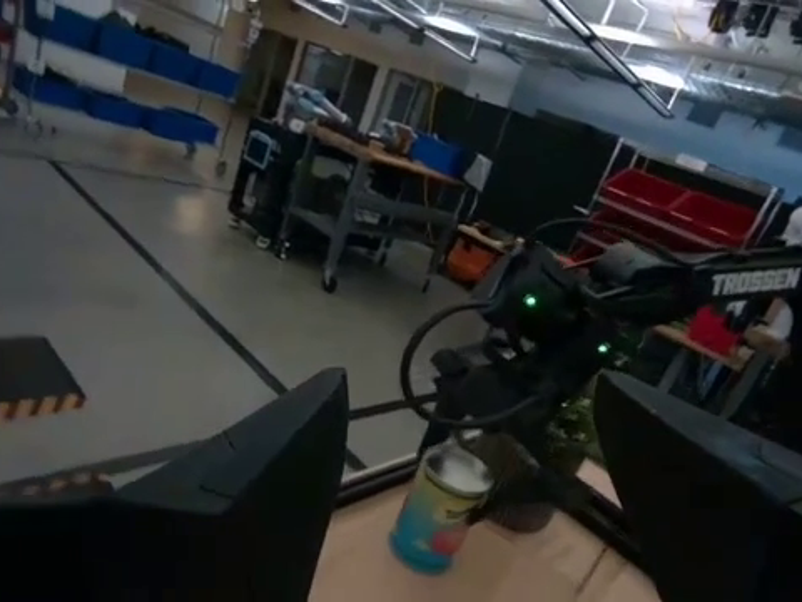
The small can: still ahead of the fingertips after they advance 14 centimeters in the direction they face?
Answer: Yep.
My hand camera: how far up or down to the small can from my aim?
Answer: 25.4 centimeters down.
